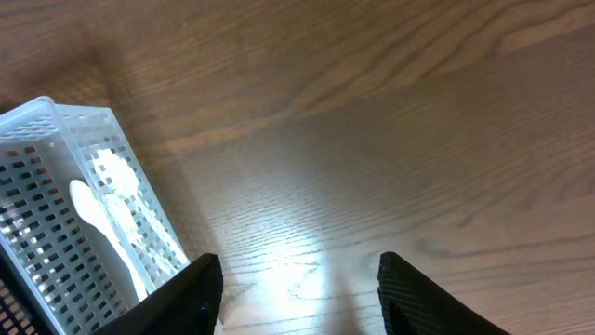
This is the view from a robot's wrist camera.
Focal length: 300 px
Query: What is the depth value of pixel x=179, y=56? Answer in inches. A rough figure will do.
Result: 13 in
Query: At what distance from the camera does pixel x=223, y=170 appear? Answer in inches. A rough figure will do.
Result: 14 in
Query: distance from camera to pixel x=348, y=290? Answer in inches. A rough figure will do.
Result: 15 in
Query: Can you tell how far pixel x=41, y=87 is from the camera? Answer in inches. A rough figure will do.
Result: 14 in
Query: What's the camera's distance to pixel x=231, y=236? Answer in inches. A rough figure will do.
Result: 15 in
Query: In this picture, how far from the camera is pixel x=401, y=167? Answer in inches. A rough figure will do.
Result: 14 in
